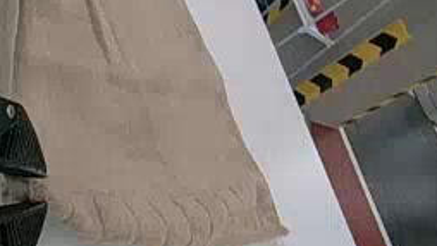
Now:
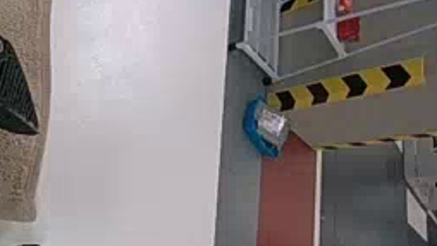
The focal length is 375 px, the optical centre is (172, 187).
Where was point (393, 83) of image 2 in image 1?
[384, 49]
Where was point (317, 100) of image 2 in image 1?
[323, 88]
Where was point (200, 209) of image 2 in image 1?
[331, 208]
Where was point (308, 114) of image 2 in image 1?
[320, 102]
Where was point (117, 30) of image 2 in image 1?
[258, 130]
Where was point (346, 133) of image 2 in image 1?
[360, 104]
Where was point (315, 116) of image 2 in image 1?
[327, 101]
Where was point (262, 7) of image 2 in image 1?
hidden
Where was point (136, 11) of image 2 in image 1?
[259, 115]
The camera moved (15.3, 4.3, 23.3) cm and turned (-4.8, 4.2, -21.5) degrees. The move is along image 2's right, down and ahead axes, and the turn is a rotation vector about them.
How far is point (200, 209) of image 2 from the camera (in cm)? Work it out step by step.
In image 1: (331, 208)
Lens distortion: small
Without the rotation = (331, 208) rotated by (4.8, -4.2, 21.5) degrees = (287, 227)
Parallax in x = 287 - 200 = 87 px
Pixels from centre = 287 - 172 = 115 px
Depth = (focal length × move right - pixels from centre × move ahead) / parallax = (375 × 15.3 - 115 × 23.3) / 87 = (5737.5 - 2679.5) / 87 = 3058 / 87 = 35.1 cm
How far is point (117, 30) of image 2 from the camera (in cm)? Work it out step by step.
In image 1: (258, 130)
Lens distortion: small
Without the rotation = (258, 130) rotated by (4.8, -4.2, 21.5) degrees = (252, 130)
Parallax in x = 252 - 117 = 135 px
Pixels from centre = 252 - 172 = 80 px
Depth = (focal length × move right - pixels from centre × move ahead) / parallax = (375 × 15.3 - 80 × 23.3) / 135 = (5737.5 - 1864) / 135 = 3873.5 / 135 = 28.7 cm
